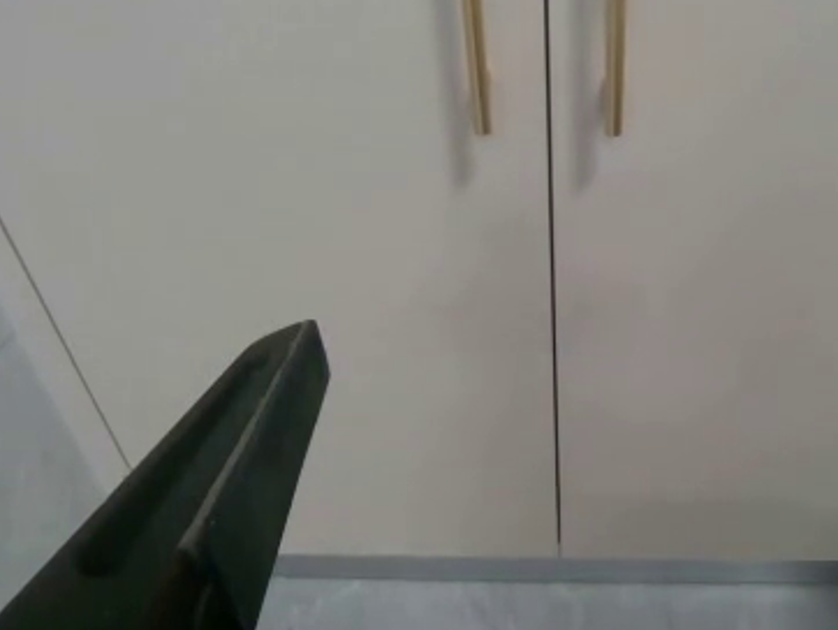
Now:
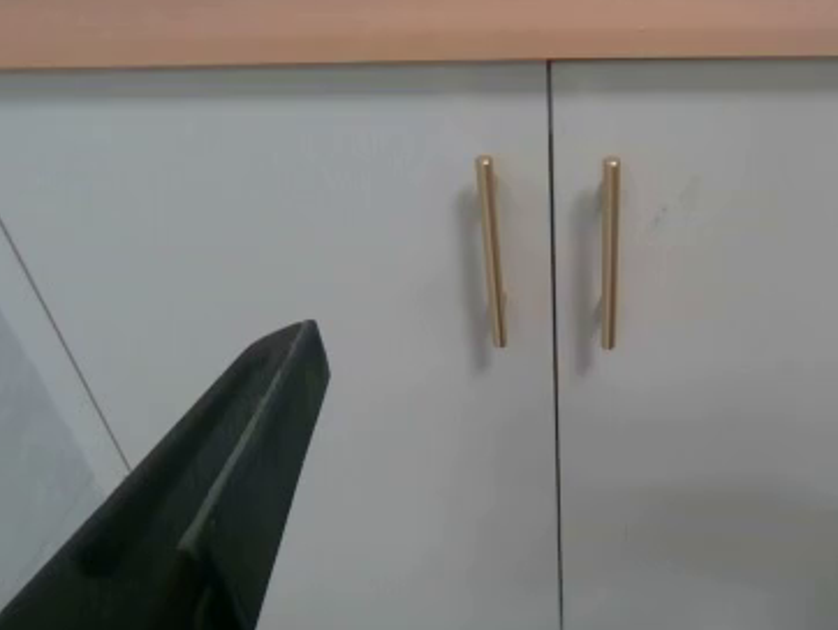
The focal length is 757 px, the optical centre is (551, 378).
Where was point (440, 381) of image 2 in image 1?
[415, 196]
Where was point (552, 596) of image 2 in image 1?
[548, 493]
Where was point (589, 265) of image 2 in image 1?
[590, 27]
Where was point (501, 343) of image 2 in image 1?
[485, 133]
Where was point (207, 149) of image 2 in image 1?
out of view
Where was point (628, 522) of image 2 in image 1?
[636, 392]
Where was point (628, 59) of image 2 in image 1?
out of view
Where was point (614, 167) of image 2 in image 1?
out of view
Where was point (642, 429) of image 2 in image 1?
[653, 264]
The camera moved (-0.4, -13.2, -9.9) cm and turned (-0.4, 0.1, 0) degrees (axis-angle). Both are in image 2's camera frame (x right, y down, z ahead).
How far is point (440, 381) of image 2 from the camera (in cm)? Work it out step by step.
Match in image 1: (415, 196)
Lens distortion: small
Corrected for the turn = (415, 196) rotated by (0.4, -0.1, 0) degrees = (413, 190)
Parallax in y = 190 − 381 = -191 px
Pixels from centre = 190 − 378 = -188 px
Depth = (focal length × move down − pixels from centre × move ahead) ÷ parallax = (757 × (-13.2) − (-188) × (-9.9)) ÷ (-191) = (-9992.4 − 1861.2) ÷ (-191) = -11853.6 ÷ (-191) = 62.1 cm
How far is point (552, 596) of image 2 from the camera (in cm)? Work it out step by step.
Match in image 1: (548, 493)
Lens distortion: small
Corrected for the turn = (548, 493) rotated by (0.4, -0.1, 0) degrees = (547, 488)
Parallax in y = 488 − 596 = -108 px
Pixels from centre = 488 − 378 = 110 px
Depth = (focal length × move down − pixels from centre × move ahead) ÷ parallax = (757 × (-13.2) − 110 × (-9.9)) ÷ (-108) = (-9992.4 − (-1089)) ÷ (-108) = -8903.4 ÷ (-108) = 82.4 cm
